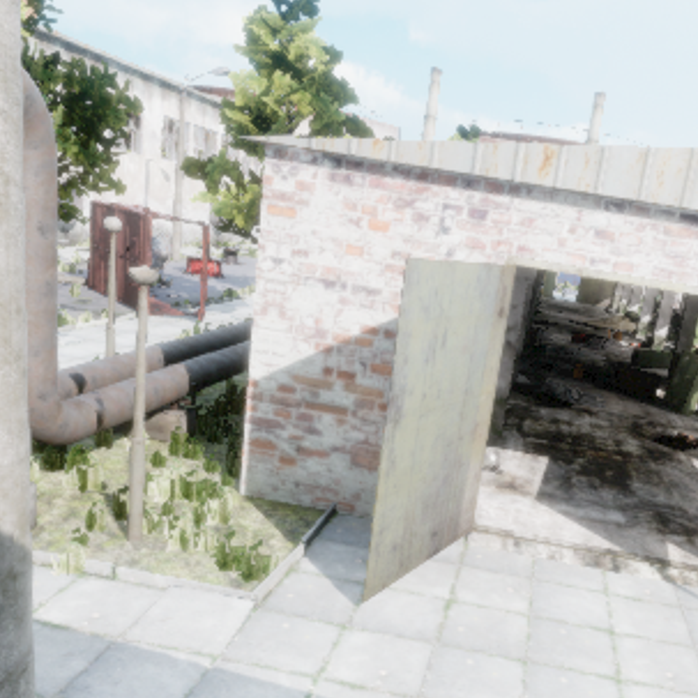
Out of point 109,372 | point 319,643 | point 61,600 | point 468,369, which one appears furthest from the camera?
point 109,372

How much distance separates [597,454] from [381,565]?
8.36m

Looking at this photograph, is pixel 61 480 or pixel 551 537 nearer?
pixel 551 537

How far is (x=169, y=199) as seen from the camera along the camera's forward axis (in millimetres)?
52217

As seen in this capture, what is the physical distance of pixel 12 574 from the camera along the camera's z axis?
4289 mm

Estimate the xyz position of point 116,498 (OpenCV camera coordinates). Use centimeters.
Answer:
(-293, 198, 1005)

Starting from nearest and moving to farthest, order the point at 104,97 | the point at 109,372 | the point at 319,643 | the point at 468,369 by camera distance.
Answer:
the point at 319,643 → the point at 468,369 → the point at 104,97 → the point at 109,372

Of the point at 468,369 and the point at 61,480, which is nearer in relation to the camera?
the point at 468,369

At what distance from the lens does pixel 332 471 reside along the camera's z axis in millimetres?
10925

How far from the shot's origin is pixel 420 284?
25.6 feet

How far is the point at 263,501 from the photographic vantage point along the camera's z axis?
1118 cm

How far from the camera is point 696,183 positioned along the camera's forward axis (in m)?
8.80

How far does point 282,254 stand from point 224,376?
15.6ft

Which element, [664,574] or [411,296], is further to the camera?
[664,574]

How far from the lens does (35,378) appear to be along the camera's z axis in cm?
966

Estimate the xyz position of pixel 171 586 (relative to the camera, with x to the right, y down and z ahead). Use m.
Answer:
(-1.90, 2.64, 8.33)

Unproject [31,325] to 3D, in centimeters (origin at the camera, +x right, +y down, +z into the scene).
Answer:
(-361, -20, 952)

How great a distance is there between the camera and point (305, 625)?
7.86 m

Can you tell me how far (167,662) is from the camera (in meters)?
7.09

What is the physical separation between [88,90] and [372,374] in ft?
18.0

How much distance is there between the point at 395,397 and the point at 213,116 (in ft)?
171

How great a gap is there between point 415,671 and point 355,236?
575 centimetres

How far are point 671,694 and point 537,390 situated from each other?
45.3 feet
